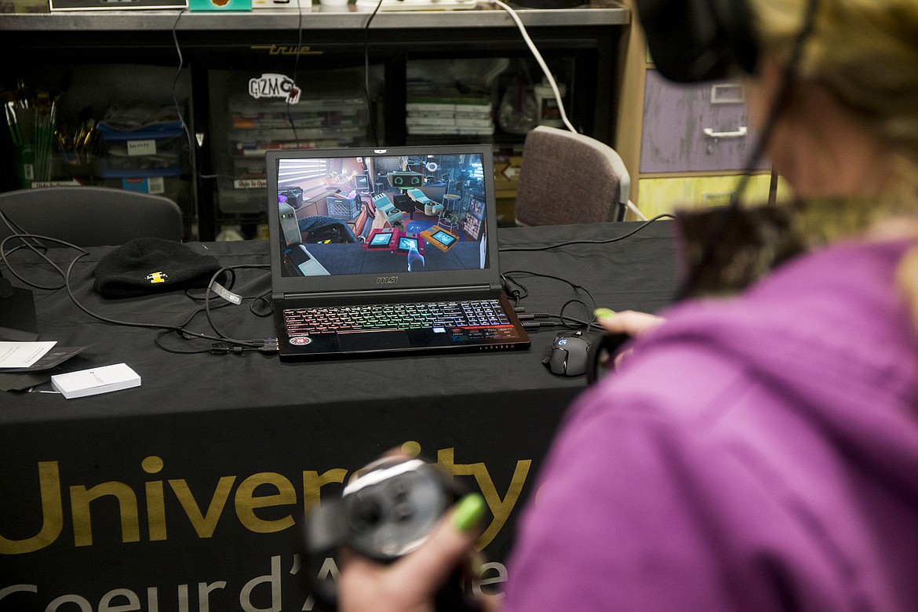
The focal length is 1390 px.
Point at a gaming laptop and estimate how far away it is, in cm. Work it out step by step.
Position in the image: (387, 253)
Opposite edges: (269, 223), (498, 280)
Apparent span = sqrt((498 - 269)^2 + (280 - 223)^2) = 236 px
True span: about 38.8 cm
Distance = focal length * true span / apparent span = 1390 * 38.8 / 236 = 228.5 cm
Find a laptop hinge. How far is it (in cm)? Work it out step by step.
Position in the image: (394, 293)
Opposite edges: (284, 296), (498, 287)
Apparent span = sqrt((498 - 284)^2 + (296 - 287)^2) = 214 px
True span: about 35.3 cm
Distance = focal length * true span / apparent span = 1390 * 35.3 / 214 = 229.3 cm
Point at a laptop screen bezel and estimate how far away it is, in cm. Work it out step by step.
Position in the image: (374, 278)
Opposite edges: (268, 232), (496, 225)
Apparent span = sqrt((496 - 268)^2 + (232 - 225)^2) = 228 px
True span: about 37.4 cm
Distance = focal length * true span / apparent span = 1390 * 37.4 / 228 = 228.0 cm
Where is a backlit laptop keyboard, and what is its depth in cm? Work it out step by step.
Position in the image: (395, 317)
Opposite edges: (285, 320), (504, 313)
Apparent span = sqrt((504 - 285)^2 + (320 - 313)^2) = 219 px
True span: about 34.8 cm
Distance = focal length * true span / apparent span = 1390 * 34.8 / 219 = 220.9 cm
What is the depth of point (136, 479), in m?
2.006
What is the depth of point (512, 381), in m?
2.069
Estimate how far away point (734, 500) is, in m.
1.137
